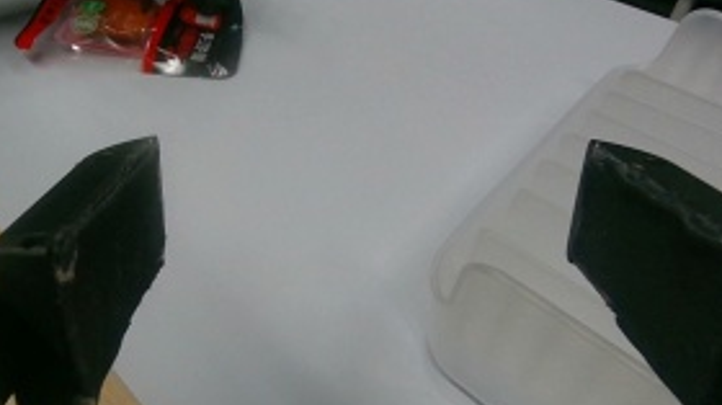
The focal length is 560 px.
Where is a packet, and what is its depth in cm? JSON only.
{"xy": [94, 19], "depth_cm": 41.5}
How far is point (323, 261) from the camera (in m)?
0.284
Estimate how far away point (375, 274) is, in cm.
27.8
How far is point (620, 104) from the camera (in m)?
0.287
